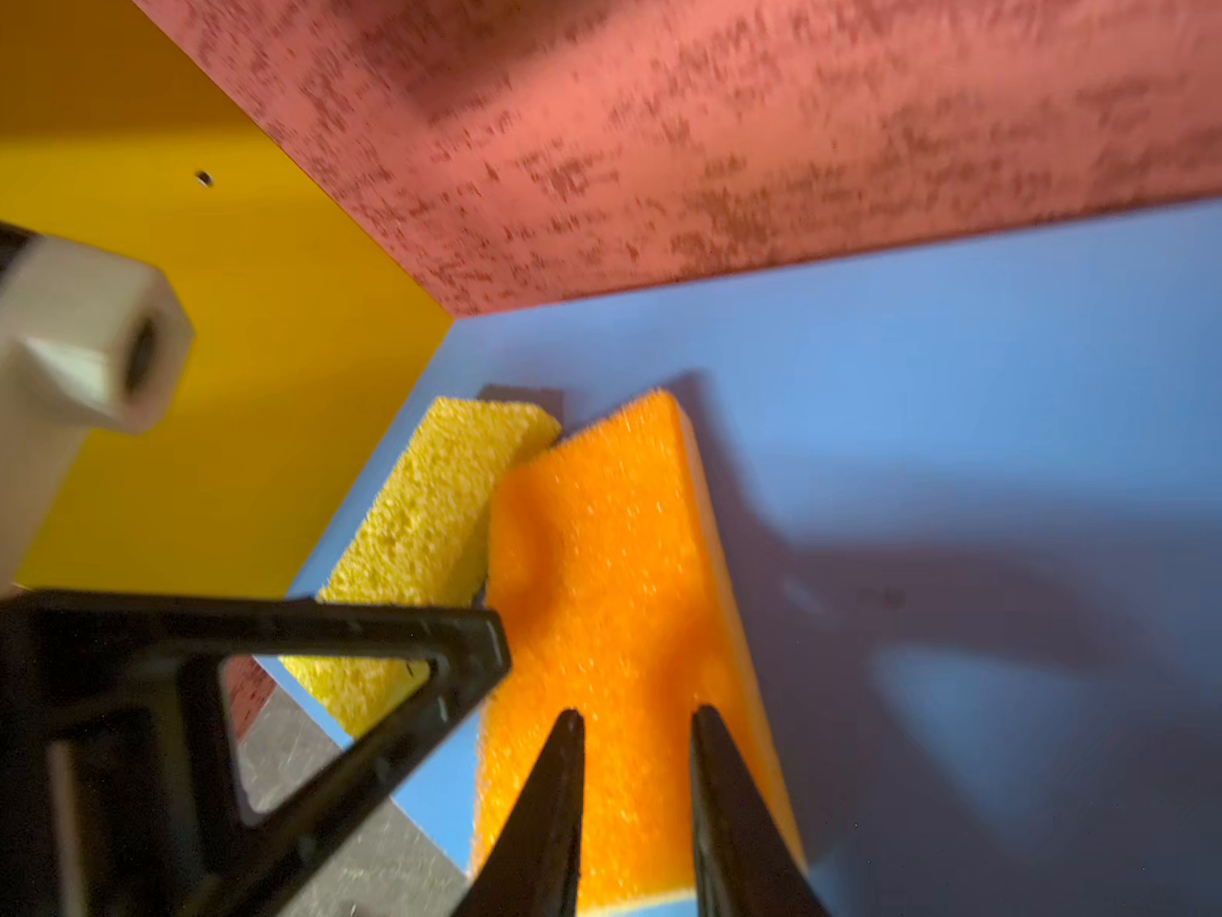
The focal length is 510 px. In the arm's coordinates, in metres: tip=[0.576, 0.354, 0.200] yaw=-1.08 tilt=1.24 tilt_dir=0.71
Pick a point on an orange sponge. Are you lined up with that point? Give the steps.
Orange sponge: pixel (609, 597)
Going straight down, the gripper lands at: (662, 756)
Gap right in the picture ≈ -0.012 m
Gap up in the picture ≈ 0.035 m
Picture right, in the arm's axes = (cos(yaw), sin(yaw)) = (cos(-1.08), sin(-1.08)) = (0.471, -0.882)
Picture up, in the arm's axes = (-sin(yaw), cos(yaw)) = (0.882, 0.471)
Move = gap right × picture right + gap up × picture up = -0.012 × (0.471, -0.882) + 0.035 × (0.882, 0.471) = (0.025, 0.027) m
Target = tip + move = (0.576, 0.354) + (0.025, 0.027) = (0.601, 0.381) m
Length of the move = √(0.025² + 0.027²) = 0.037 m
Lined up (within 0.02 m)? 0.037 ≥ 0.02, so no
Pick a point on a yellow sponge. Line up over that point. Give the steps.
Yellow sponge: pixel (416, 558)
Going straight down, the gripper lands at: (662, 756)
Gap right in the picture ≈ -0.102 m
Gap up in the picture ≈ 0.072 m
Picture right, in the arm's axes = (cos(yaw), sin(yaw)) = (cos(-1.08), sin(-1.08)) = (0.471, -0.882)
Picture up, in the arm's axes = (-sin(yaw), cos(yaw)) = (0.882, 0.471)
Move = gap right × picture right + gap up × picture up = -0.102 × (0.471, -0.882) + 0.072 × (0.882, 0.471) = (0.015, 0.124) m
Target = tip + move = (0.576, 0.354) + (0.015, 0.124) = (0.591, 0.478) m
Length of the move = √(0.015² + 0.124²) = 0.125 m
Lined up before the move (within 0.02 m)? 0.125 ≥ 0.02, so no
